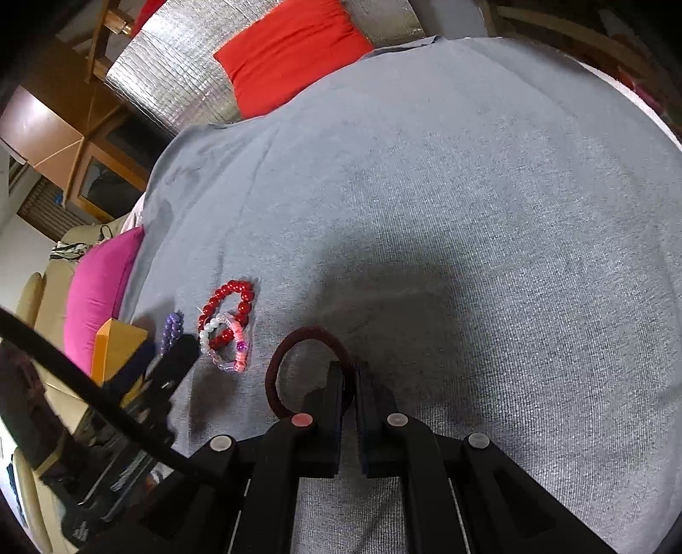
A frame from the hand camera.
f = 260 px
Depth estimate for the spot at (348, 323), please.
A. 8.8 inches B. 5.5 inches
B
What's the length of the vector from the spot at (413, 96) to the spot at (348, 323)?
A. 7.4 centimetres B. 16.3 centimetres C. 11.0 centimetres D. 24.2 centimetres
D
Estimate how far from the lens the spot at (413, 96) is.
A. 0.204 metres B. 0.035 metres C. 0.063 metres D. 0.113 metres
A
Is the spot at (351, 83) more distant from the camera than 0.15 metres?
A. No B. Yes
B
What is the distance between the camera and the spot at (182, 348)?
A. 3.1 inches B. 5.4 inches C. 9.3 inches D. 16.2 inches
B
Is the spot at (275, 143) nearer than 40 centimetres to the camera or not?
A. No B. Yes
B
